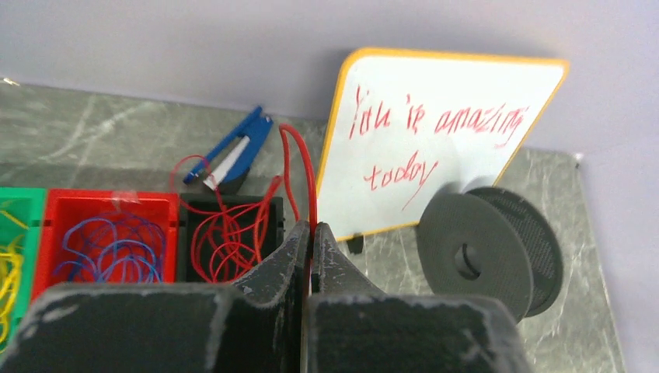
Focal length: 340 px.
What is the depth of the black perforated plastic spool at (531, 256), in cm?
44.1
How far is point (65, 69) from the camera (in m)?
0.41
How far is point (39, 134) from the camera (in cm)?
40.6
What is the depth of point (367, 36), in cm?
38.4
